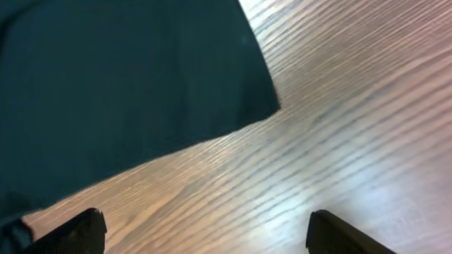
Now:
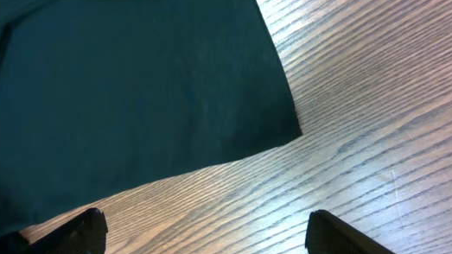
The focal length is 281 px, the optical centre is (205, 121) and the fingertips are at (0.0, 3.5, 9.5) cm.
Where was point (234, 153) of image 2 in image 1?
[221, 129]
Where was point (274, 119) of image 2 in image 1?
[255, 96]
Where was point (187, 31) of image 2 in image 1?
[174, 20]
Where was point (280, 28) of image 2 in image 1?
[257, 13]
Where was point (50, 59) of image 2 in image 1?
[46, 52]
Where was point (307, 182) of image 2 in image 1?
[288, 153]
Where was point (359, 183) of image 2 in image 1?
[334, 150]
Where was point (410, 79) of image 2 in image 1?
[372, 54]
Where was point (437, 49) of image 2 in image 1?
[393, 26]
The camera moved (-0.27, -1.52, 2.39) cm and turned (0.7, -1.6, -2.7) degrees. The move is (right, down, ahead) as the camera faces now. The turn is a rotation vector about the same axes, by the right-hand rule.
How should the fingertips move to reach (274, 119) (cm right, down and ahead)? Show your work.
Same point in image 1: (255, 96)
Lens distortion: small
With the camera's turn undone = (255, 96) rotated by (-0.7, 1.6, 2.7) degrees = (264, 102)
Shift in y = 102 - 119 = -17 px
Pixels from centre = 102 - 121 = -19 px
Depth = (focal length * move down - pixels from centre * move ahead) / shift = (281 * (-1.52) - (-19) * 2.39) / (-17) = (-427.12 - (-45.41)) / (-17) = -381.71 / (-17) = 22.5 cm
Right of the camera = (x - centre x) * depth / focal length = (274 - 205) * 22.5 / 281 = 5.5 cm
Down from the camera = (y - centre y) * depth / focal length = (119 - 121) * 22.5 / 281 = -0.2 cm
From the fingertips = (right, down, depth) - fingertips = (5.5, -0.2, 22.5) - (0.0, 3.5, 9.5) = (5.5, -3.7, 13.0) cm
If I closed now, would that point be between the fingertips? no
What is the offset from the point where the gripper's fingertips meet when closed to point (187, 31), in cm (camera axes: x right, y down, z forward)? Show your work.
Same point in image 1: (174, 20)
Lens distortion: small
With the camera's turn undone = (174, 20) rotated by (-0.7, 1.6, 2.7) degrees = (187, 23)
Shift in y = 23 - 31 = -8 px, too small to triangulate
Estimated depth ≈ 22.8 cm
Right of the camera = (x - centre x) * depth / focal length = (187 - 205) * 22.8 / 281 = -1.5 cm
Down from the camera = (y - centre y) * depth / focal length = (31 - 121) * 22.8 / 281 = -7.3 cm
From the fingertips = (right, down, depth) - fingertips = (-1.5, -7.3, 22.8) - (0.0, 3.5, 9.5) = (-1.5, -10.8, 13.3) cm
If I closed now, would that point be between the fingertips? no
